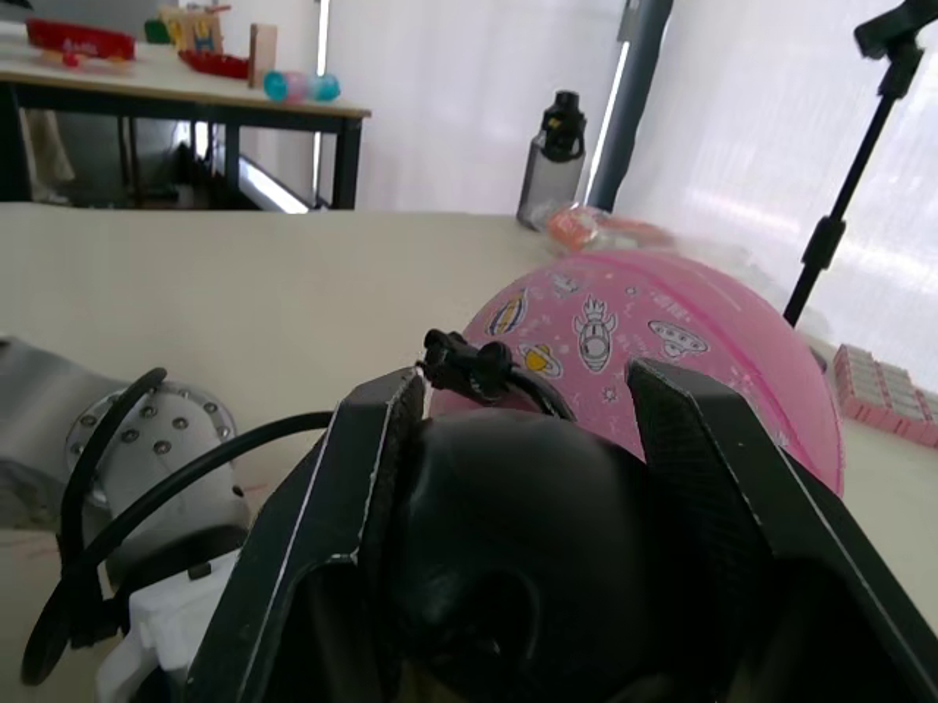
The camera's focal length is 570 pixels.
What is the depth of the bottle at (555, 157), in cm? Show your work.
True span ≈ 18.1 cm
Endpoints: (546, 208), (569, 90)
Apparent span = √((569 - 546)² + (208 - 90)²) = 120 px
Depth = focal length · true span / apparent span = 570 · 18.1 / 120 = 86.0 cm
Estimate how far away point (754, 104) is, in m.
0.864
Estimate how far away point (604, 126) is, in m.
1.076
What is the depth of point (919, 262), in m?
0.710
